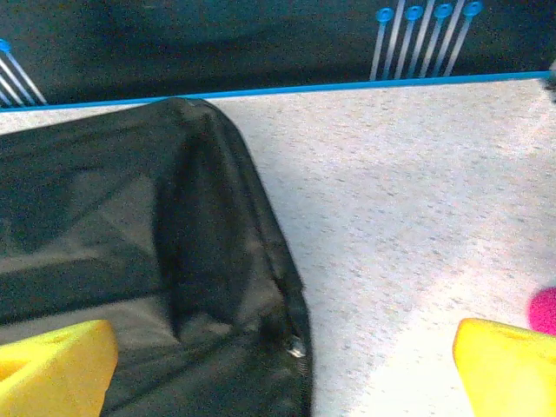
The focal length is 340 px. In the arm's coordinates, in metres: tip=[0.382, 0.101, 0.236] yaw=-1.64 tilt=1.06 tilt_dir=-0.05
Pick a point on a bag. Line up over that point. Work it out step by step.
Bag: at (131, 244)
Going straight down, the gripper lands at: (295, 403)
Offset right in the picture ≈ -0.120 m
Offset up in the picture ≈ 0.102 m
Picture right, in the arm's axes = (cos(yaw), sin(yaw)) = (cos(-1.64), sin(-1.64)) = (-0.069, -0.998)
Picture up, in the arm's axes = (-sin(yaw), cos(yaw)) = (0.998, -0.069)
Move = offset right * picture right + offset up * picture up = -0.120 * (-0.069, -0.998) + 0.102 * (0.998, -0.069) = (0.110, 0.113) m
Goal = tip + move = (0.382, 0.101) + (0.110, 0.113) = (0.492, 0.214) m
Distance to move = sqrt(0.110^2 + 0.113^2) = 0.158 m
Lined up already (within 0.02 m)? 0.158 >= 0.02, so no
